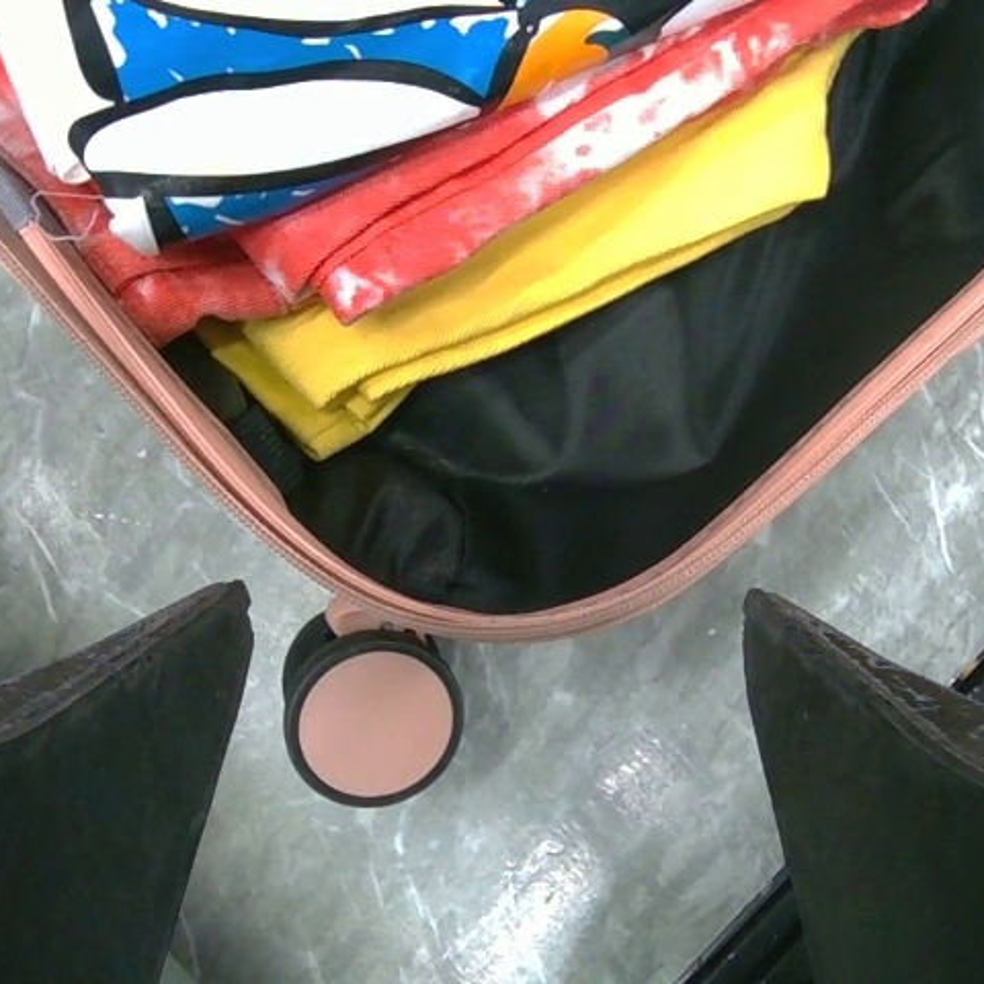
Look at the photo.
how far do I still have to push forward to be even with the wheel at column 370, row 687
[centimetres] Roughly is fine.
That'd be 4 centimetres.
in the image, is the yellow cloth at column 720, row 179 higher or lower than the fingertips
In the image, the yellow cloth at column 720, row 179 appears higher than the fingertips.
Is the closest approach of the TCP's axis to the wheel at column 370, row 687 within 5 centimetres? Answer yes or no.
no
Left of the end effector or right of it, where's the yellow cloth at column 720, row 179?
Should be right.
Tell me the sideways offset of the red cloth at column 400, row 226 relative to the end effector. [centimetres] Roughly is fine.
Probably 3 centimetres to the left.
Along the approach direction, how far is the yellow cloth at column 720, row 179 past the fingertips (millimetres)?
It's 176 millimetres.
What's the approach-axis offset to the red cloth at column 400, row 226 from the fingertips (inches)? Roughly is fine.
Roughly 5 inches.
